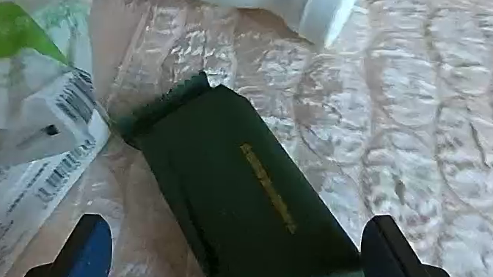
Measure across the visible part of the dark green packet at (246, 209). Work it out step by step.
Real size ≈ 4.0 cm
Edge pixels: (184, 236), (309, 183)
Size in pixels = √((309 - 184)² + (236 - 183)²) = 136 px
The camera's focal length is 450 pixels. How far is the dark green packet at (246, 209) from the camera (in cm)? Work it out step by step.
Depth = focal length × real size / size in pixels = 450 × 4.0 / 136 = 13.2 cm
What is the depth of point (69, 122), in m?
0.128
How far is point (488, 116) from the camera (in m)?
0.159
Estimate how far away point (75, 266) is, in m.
0.093
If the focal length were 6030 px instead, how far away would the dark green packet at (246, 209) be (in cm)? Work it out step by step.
Depth = focal length × real size / size in pixels = 6030 × 4.0 / 136 = 177.4 cm
